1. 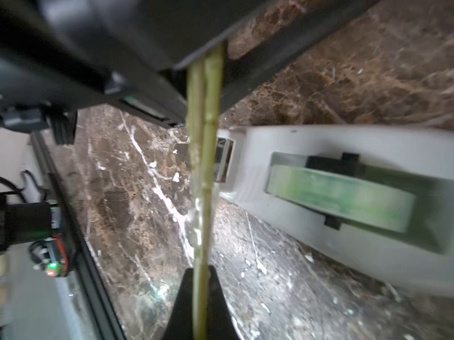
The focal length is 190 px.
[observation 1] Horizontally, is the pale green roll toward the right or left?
right
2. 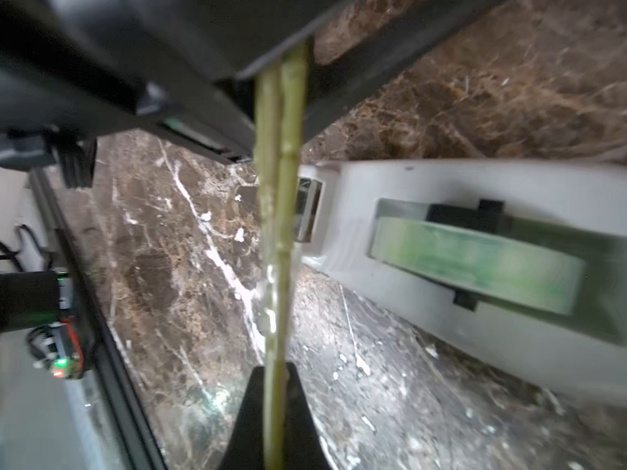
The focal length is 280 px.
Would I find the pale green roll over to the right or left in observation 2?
right
